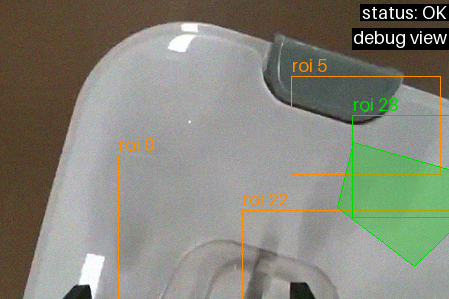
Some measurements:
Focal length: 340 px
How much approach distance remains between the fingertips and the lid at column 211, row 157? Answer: 2.2cm
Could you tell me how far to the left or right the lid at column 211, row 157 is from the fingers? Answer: 0.8cm to the right
